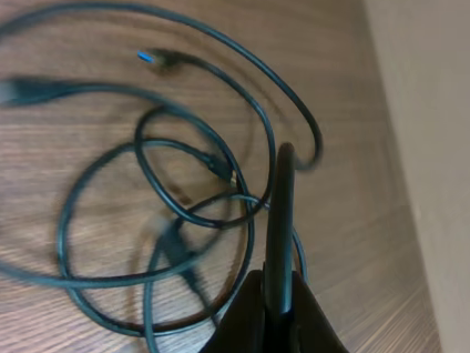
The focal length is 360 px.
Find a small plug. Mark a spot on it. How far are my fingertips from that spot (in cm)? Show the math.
Where the fingertips would meet: pixel (275, 287), depth ≈ 9.5 cm
Small plug: pixel (24, 90), depth ≈ 20.9 cm
Ahead = object depth − fingertip depth = 20.9 − 9.5 = 11.4 cm
Right of the fingertips ≈ -14.7 cm
Down from the fingertips ≈ -7.3 cm
Distance = √(ahead² + right² + down²) = √(11.4² + (-14.7)² + (-7.3)²) = 20.0 cm
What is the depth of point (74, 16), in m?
0.236
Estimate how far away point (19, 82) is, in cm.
20.7
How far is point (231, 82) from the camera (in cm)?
31.9
